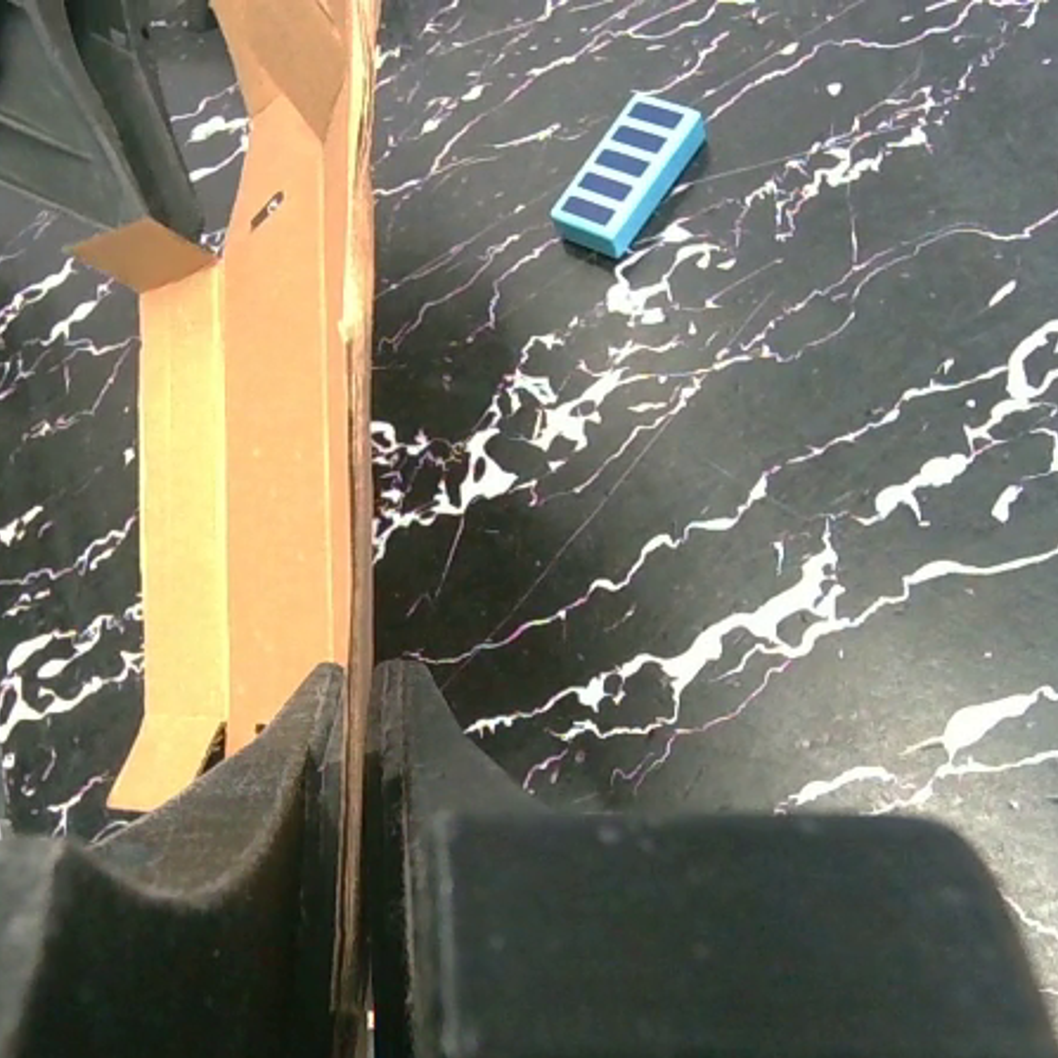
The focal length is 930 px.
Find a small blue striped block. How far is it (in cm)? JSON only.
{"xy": [654, 140], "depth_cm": 33.7}
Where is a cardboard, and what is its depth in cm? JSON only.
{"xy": [254, 330], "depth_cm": 31.7}
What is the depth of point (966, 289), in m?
0.290
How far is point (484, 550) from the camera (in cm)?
33.2
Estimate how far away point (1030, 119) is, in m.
0.297
